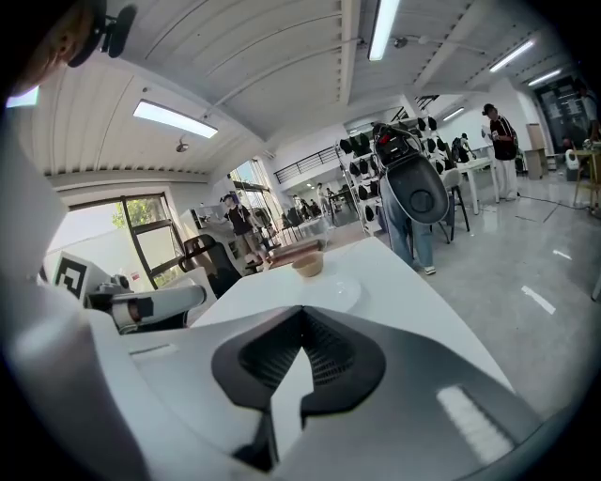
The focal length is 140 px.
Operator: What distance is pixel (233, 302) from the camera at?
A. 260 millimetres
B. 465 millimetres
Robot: B
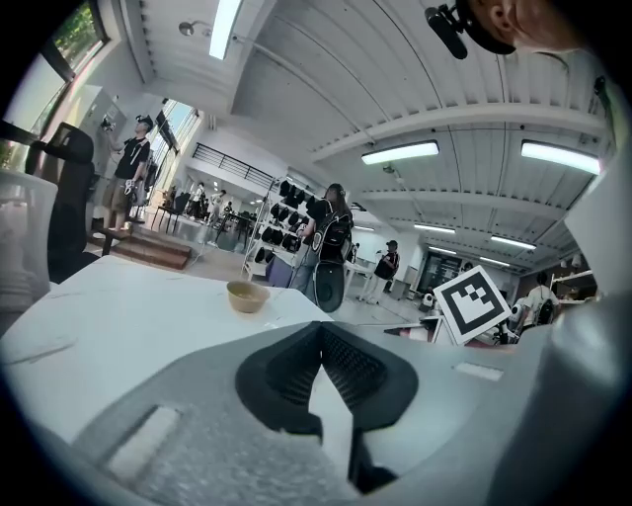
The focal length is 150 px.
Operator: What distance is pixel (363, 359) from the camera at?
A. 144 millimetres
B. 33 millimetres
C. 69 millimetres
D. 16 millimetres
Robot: C
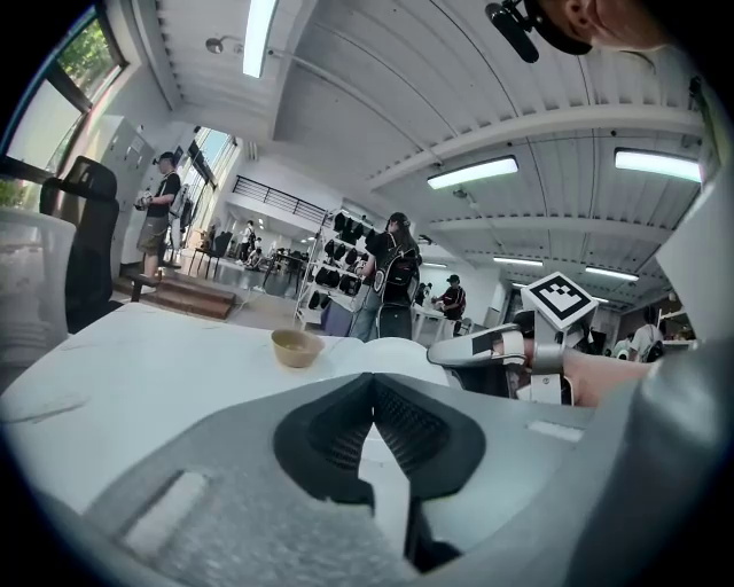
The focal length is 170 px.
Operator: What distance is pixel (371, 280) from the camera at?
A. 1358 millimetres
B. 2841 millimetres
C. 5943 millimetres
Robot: A
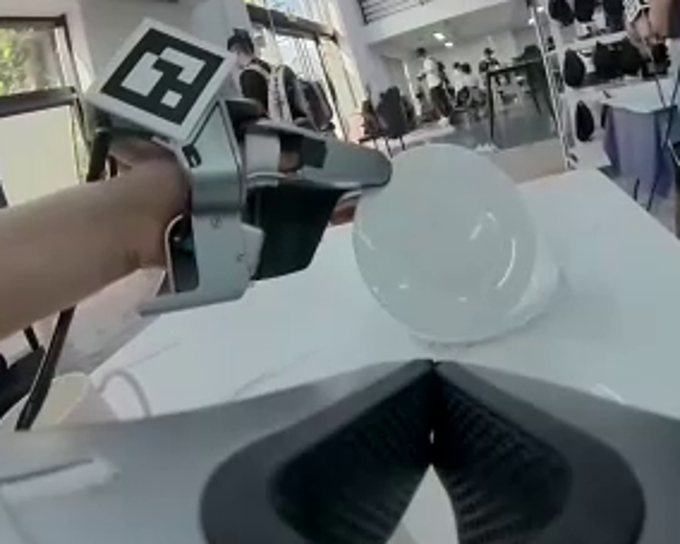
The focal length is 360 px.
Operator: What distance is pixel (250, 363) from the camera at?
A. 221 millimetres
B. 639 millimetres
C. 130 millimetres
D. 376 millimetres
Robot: D
